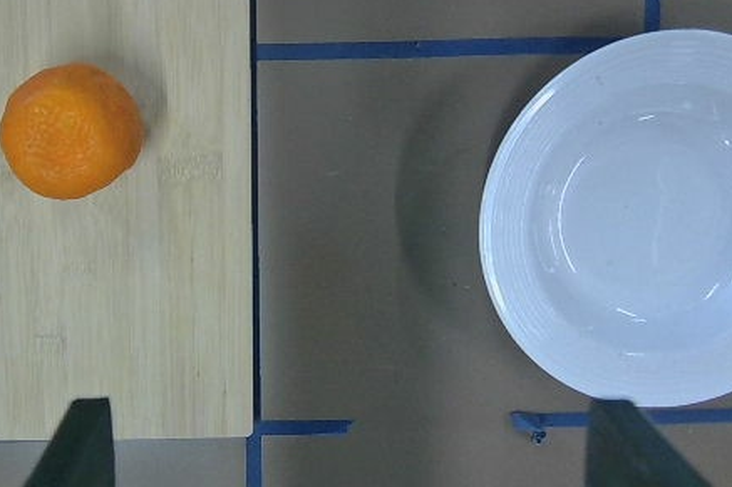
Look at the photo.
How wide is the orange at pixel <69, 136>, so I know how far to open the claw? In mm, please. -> 73
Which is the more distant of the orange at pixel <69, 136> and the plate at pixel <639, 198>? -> plate
